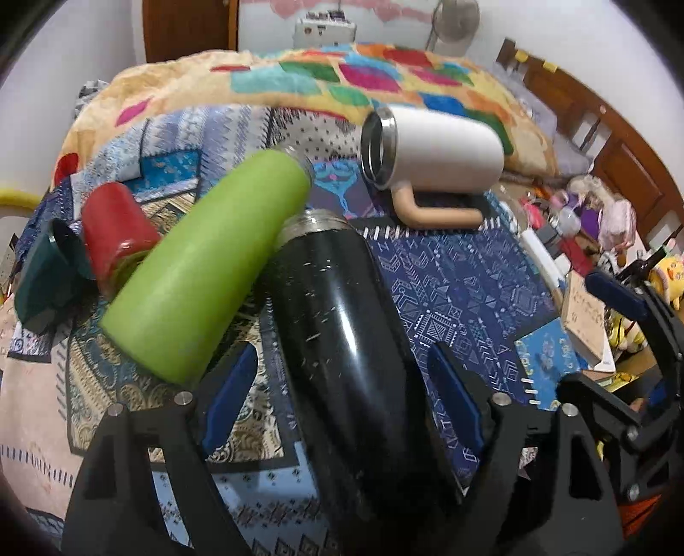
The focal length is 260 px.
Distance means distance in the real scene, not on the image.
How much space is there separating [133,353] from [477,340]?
214 mm

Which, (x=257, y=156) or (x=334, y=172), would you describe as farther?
(x=334, y=172)

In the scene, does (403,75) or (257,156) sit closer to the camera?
(257,156)

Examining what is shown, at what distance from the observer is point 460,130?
20.0 centimetres

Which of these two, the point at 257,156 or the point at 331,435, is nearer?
the point at 331,435

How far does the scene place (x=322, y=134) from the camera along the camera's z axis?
423 millimetres

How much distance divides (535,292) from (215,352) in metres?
0.28

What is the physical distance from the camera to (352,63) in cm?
56.0

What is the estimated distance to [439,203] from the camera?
0.820ft

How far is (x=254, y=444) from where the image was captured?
0.12 m

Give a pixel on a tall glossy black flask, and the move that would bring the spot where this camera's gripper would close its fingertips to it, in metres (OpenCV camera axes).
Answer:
(342, 342), offset (0.000, -0.008, -0.028)

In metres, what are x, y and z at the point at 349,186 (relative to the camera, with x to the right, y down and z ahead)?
(0.007, -0.088, 0.250)

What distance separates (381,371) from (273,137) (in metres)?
0.43

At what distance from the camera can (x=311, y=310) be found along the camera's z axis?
11.3 centimetres

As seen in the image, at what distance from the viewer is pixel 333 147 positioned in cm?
43.9

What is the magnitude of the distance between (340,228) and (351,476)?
11.8 centimetres

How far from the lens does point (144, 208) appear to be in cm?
20.7

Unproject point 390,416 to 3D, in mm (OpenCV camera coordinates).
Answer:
(18, 53, 87)
